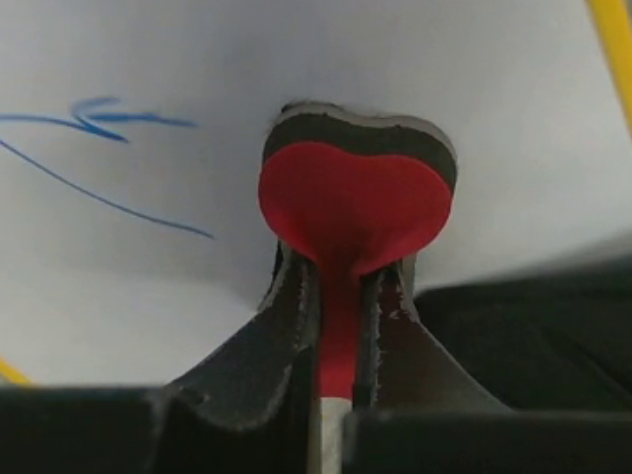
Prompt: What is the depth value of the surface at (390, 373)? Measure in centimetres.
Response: roughly 8.5cm

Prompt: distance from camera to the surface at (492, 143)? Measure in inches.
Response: roughly 5.2in

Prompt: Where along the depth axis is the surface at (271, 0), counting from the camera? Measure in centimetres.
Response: roughly 12.3cm

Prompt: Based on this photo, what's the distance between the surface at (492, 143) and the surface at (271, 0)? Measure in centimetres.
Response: roughly 4.9cm

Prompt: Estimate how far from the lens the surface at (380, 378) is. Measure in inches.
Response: roughly 3.3in

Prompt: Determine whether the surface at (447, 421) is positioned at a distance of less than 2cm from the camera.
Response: nope

